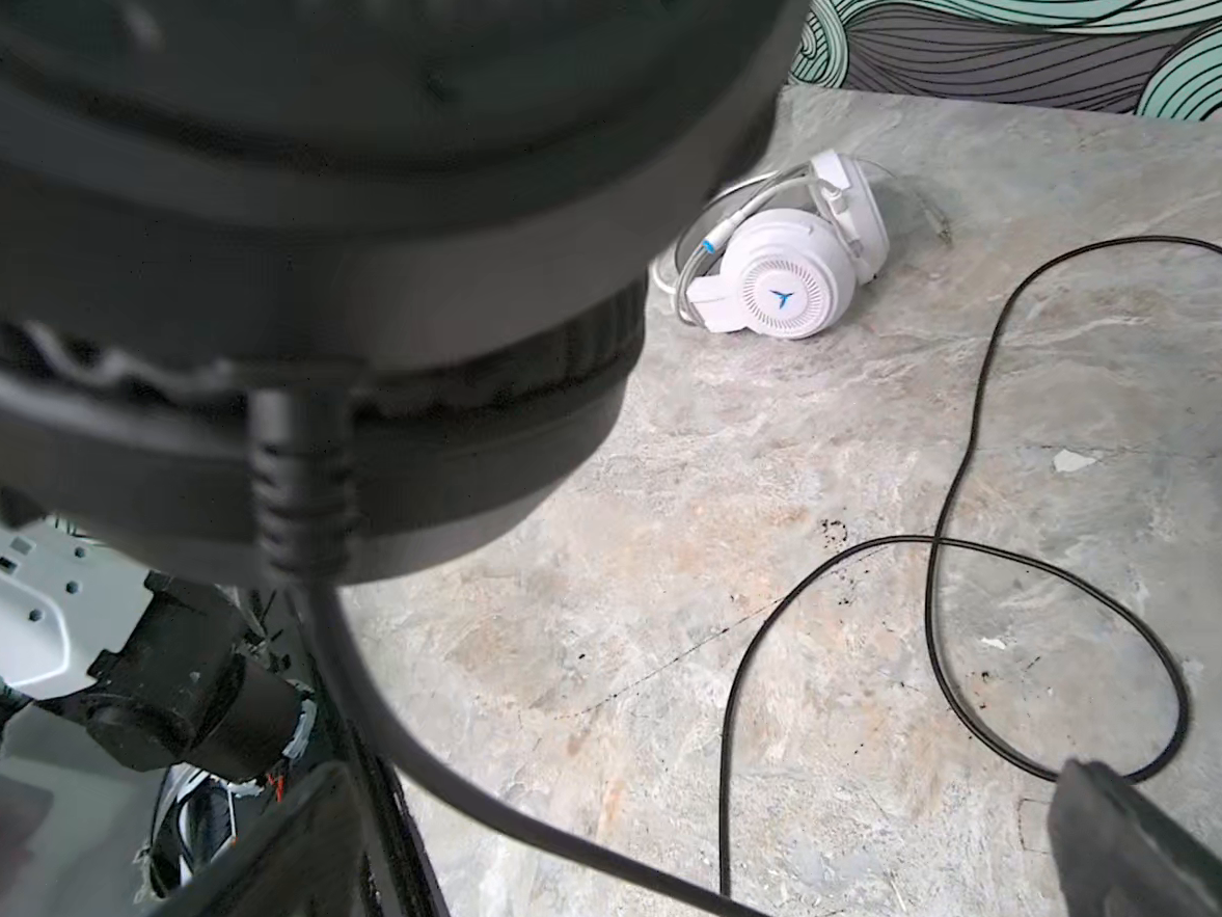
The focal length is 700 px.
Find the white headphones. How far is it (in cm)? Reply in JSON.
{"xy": [796, 262], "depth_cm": 49.2}
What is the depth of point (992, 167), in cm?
60.1
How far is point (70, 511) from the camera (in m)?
0.083
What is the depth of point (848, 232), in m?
0.502
